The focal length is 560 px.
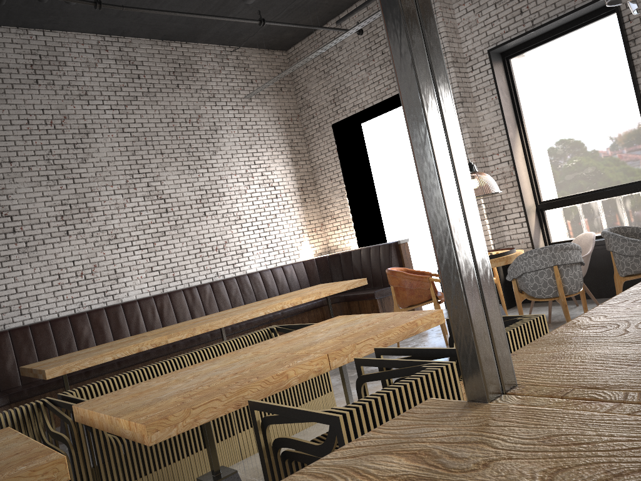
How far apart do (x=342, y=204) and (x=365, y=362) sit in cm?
712

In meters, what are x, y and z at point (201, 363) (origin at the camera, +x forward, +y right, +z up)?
(3.46, -0.74, -0.84)

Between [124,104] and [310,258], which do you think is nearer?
[124,104]

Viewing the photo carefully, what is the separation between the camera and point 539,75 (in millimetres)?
7128

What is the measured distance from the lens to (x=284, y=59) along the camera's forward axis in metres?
10.3

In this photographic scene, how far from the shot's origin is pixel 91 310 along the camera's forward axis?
6.95 meters

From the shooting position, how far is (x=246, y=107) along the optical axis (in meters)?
9.54

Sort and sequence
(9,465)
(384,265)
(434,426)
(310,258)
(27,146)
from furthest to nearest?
(310,258)
(384,265)
(27,146)
(9,465)
(434,426)

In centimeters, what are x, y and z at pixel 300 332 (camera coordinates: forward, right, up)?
(388, -14, -72)

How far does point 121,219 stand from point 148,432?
605 centimetres

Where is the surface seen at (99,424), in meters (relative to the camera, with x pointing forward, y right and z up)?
(2.69, -1.07, -0.94)

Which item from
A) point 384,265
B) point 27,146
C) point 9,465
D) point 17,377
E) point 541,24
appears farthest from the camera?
point 384,265

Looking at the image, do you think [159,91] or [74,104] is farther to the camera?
[159,91]

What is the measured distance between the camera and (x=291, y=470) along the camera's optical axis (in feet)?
8.12

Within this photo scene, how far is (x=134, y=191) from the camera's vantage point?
8016 millimetres

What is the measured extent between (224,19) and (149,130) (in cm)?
246

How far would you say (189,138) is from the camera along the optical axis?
8.73m

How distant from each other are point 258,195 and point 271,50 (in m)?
2.79

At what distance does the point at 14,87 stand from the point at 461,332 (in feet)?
25.9

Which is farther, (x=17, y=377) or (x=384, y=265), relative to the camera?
(x=384, y=265)

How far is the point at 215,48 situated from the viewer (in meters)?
9.32

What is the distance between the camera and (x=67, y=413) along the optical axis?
3.70m

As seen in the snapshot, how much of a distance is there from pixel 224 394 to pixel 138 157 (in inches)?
249
